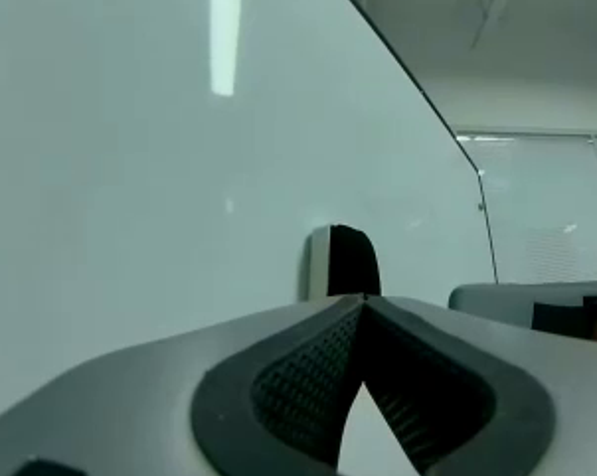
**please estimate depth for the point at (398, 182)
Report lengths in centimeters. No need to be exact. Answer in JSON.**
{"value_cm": 39}

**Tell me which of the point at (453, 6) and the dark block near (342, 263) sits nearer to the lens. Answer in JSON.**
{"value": "dark block near (342, 263)"}

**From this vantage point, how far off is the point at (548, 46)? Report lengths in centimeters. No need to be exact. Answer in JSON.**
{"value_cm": 176}

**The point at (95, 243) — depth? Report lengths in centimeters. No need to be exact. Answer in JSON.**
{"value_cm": 14}

